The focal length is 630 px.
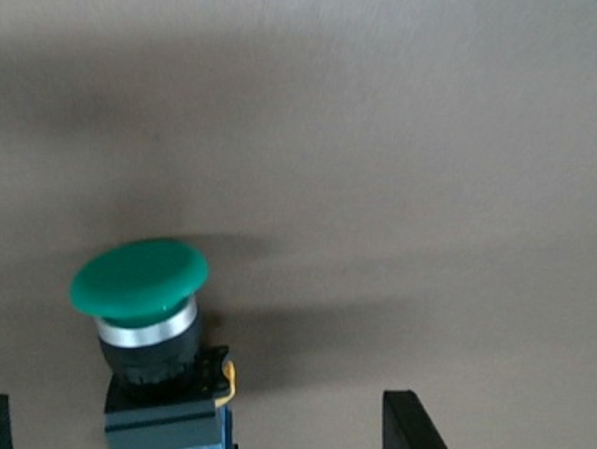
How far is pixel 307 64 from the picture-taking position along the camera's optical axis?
0.178m

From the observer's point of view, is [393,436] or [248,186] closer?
[393,436]

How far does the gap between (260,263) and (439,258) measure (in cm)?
5.5

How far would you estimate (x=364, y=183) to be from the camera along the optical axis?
19.1 cm

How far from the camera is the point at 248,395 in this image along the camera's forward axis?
0.689 feet

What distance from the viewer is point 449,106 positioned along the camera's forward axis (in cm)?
18.6

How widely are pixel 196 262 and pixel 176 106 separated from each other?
0.045m

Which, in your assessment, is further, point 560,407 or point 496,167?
point 560,407

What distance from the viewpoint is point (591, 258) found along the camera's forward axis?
20.7cm

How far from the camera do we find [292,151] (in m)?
0.185

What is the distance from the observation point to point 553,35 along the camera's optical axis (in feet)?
0.601

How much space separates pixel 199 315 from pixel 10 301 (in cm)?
5.9

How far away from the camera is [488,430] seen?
223 mm

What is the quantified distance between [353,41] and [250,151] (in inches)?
1.68

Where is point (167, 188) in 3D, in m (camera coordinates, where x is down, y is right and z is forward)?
(-0.011, -0.039, 0.184)

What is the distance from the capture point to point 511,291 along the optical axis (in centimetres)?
20.7

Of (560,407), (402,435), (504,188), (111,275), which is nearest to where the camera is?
(402,435)

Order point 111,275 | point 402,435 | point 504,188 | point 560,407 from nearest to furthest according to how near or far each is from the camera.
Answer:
point 402,435 < point 111,275 < point 504,188 < point 560,407

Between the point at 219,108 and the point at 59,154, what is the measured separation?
49 millimetres

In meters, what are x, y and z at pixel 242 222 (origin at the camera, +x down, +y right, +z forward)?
(-0.001, -0.017, 0.190)

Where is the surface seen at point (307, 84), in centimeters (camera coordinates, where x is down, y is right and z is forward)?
(-4.0, 0.2, 17.9)

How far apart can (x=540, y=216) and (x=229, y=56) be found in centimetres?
10.6
